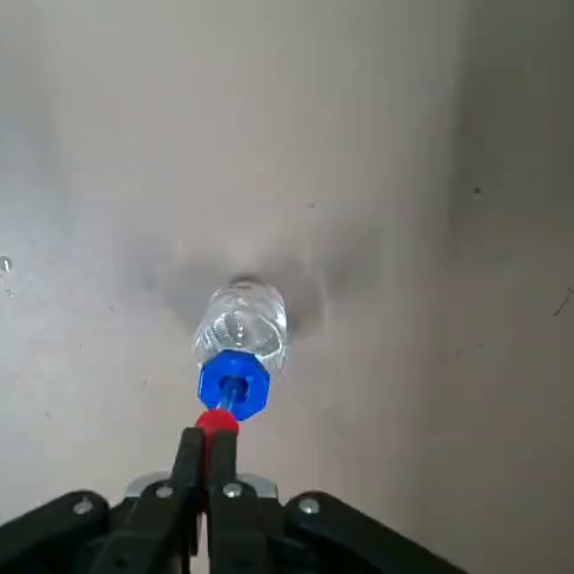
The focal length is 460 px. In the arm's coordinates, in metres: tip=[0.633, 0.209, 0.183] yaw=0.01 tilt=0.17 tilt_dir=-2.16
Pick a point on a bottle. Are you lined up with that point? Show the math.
Bottle: pixel (242, 334)
Going straight down, the gripper lands at: (234, 365)
Error right in the image ~ 0.000 m
Error up in the image ~ 0.003 m
Image right, in the arm's axes = (cos(yaw), sin(yaw)) = (cos(0.01), sin(0.01)) = (1.000, 0.010)
Image up, in the arm's axes = (-sin(yaw), cos(yaw)) = (-0.010, 1.000)
Move = error right * image right + error up * image up = 0.000 * (1.000, 0.010) + 0.003 * (-0.010, 1.000) = (0.000, 0.003) m
Target = tip + move = (0.633, 0.209) + (0.000, 0.003) = (0.633, 0.212) m
Length of the move = sqrt(0.000**2 + 0.003**2) = 0.003 m
Lined up (within 0.02 m)? 0.003 < 0.02, so yes
